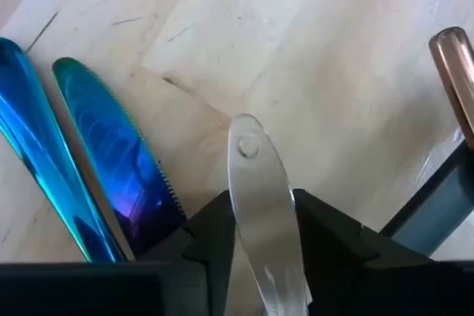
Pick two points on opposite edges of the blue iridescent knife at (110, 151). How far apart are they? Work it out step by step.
Actual span ≈ 1.8 cm
Endpoints: (89, 162), (141, 137)
Span in pixels = √((141 − 89)² + (162 − 137)²) = 58 px
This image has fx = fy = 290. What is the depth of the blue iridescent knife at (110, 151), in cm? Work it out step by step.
Depth = focal length × actual span / span in pixels = 290 × 1.8 / 58 = 9.0 cm
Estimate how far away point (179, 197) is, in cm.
10.5
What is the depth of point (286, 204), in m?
0.098
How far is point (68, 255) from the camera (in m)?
0.097
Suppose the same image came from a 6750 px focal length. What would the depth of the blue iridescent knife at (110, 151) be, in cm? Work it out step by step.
Depth = focal length × actual span / span in pixels = 6750 × 1.8 / 58 = 209.5 cm
